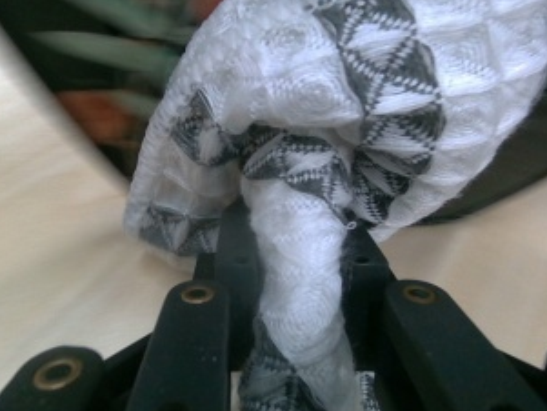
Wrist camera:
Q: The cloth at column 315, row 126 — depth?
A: 7.1 cm
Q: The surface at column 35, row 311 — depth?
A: 10.4 cm
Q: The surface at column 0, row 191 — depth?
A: 12.0 cm
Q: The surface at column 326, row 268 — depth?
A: 7.5 cm
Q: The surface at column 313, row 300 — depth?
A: 7.2 cm
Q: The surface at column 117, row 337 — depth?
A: 10.6 cm
